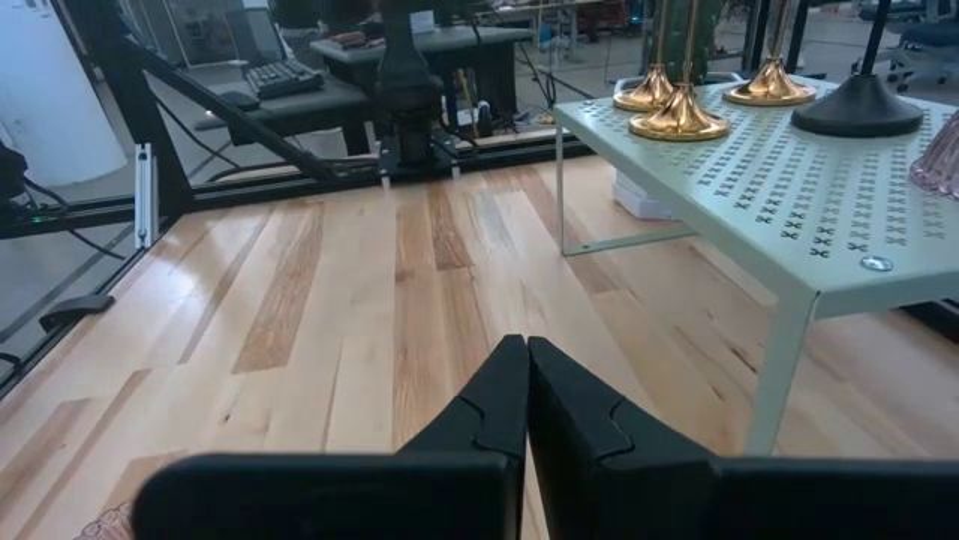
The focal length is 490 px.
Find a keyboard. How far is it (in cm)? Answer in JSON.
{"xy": [277, 80], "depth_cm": 114.0}
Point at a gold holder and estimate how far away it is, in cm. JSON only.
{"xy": [681, 122], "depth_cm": 32.4}
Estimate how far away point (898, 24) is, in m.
3.597
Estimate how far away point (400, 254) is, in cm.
54.3
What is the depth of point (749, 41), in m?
4.271
